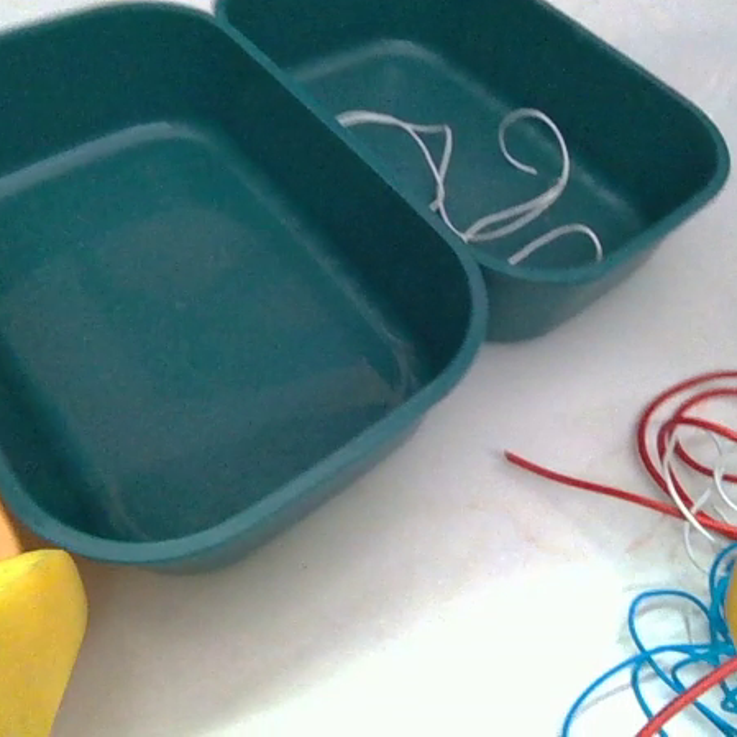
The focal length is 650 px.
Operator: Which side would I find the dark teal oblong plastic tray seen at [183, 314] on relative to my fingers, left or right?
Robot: The side of the gripper that the dark teal oblong plastic tray seen at [183, 314] is on is the left.
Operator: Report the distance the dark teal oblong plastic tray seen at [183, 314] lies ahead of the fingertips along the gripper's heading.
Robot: Measured along the approach axis, the fingertips are short of the dark teal oblong plastic tray seen at [183, 314] by 7.4 in.
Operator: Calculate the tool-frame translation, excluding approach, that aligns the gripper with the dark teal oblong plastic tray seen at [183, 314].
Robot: The in-plane displacement from the gripper axis to the dark teal oblong plastic tray seen at [183, 314] amounts to 3.7 in left and 1.5 in down.
